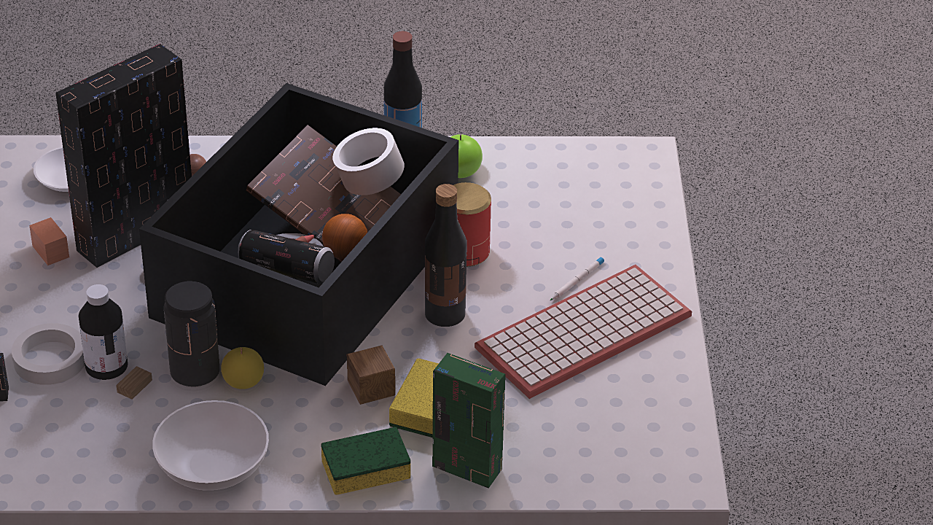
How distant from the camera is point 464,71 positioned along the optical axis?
4.92 m

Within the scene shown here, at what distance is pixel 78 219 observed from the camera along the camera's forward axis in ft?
10.70

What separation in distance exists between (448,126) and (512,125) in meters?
0.14

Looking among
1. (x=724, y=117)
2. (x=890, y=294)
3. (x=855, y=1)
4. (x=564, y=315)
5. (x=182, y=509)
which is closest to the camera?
(x=182, y=509)

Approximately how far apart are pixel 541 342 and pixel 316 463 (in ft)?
1.27

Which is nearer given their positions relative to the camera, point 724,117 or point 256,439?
point 256,439

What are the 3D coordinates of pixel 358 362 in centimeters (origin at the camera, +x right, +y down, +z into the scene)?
(-15.1, 13.9, 306.2)

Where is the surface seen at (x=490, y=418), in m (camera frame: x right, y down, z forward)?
(0.031, 0.205, 2.868)

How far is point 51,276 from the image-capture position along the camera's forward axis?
3.27 metres

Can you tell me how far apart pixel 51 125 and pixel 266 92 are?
0.47 metres

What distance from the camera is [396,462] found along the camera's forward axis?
2.94 m

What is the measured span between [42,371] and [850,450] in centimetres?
162.0

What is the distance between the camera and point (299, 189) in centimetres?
325.4

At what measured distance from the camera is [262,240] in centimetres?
310.6

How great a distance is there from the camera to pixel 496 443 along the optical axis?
2924 mm

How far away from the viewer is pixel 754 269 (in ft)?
14.47
